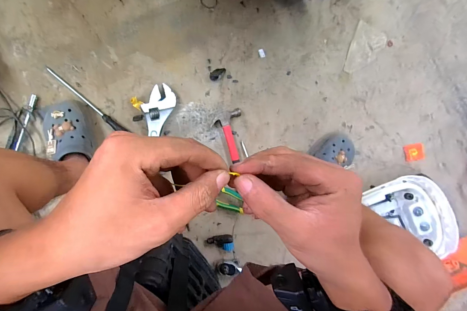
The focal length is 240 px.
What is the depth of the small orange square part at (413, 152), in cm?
76.8
